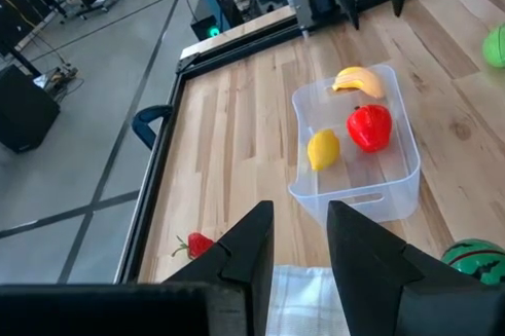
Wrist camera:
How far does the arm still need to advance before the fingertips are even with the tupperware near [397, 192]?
Approximately 21.7 centimeters.

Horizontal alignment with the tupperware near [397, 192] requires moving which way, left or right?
Right.

